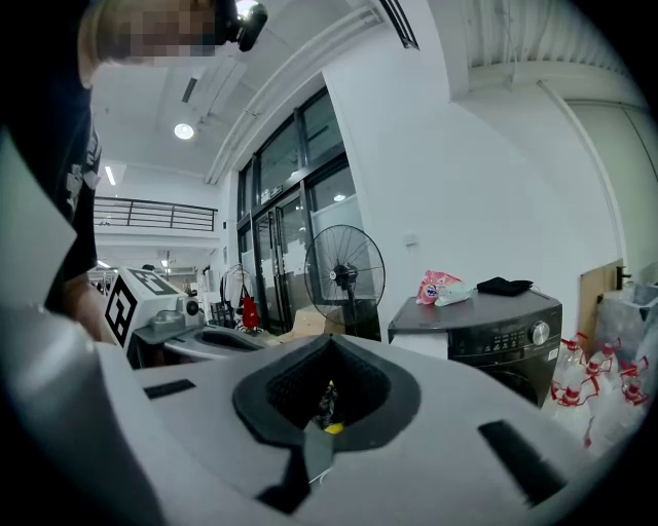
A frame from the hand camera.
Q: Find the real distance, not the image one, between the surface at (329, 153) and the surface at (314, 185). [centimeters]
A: around 52 cm
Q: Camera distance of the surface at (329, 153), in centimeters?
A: around 187 cm
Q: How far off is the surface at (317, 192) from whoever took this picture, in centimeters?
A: around 217 cm
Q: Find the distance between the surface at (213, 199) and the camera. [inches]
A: around 153 in
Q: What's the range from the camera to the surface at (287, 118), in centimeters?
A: around 258 cm
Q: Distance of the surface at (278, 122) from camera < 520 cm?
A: yep
